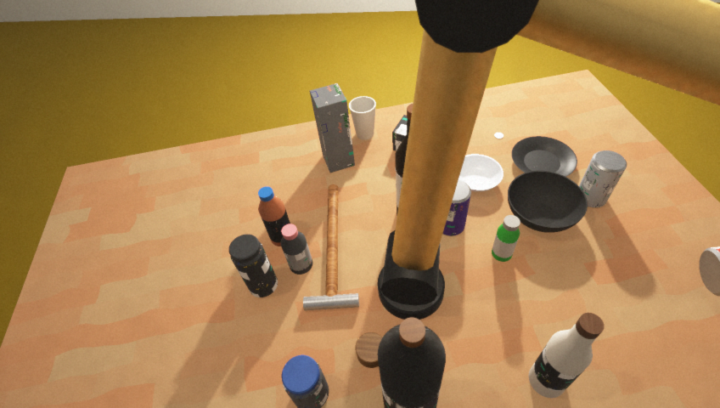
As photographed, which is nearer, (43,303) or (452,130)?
(452,130)

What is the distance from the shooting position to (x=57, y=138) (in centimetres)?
227.4

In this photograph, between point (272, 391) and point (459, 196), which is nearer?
point (272, 391)

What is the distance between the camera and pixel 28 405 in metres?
0.778

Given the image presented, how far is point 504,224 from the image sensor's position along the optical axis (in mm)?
819

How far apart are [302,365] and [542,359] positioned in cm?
37.9

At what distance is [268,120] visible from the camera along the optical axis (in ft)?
7.315

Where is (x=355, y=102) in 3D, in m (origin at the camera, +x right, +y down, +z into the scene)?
(-0.013, -0.272, 1.133)

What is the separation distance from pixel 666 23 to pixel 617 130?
2.813 feet

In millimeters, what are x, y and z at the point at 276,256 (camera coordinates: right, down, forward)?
(-187, 117, 946)

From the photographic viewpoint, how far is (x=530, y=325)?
2.616ft

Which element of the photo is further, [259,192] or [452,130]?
[259,192]

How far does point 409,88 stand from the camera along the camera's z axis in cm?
230.6

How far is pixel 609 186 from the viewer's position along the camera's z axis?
900mm

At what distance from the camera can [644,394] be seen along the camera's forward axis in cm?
70.7

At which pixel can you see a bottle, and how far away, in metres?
[411, 365], 0.507 metres

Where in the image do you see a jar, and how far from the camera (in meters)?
(253, 265), 0.788 meters

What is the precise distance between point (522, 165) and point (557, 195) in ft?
0.399

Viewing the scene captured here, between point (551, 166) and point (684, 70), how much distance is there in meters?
0.685
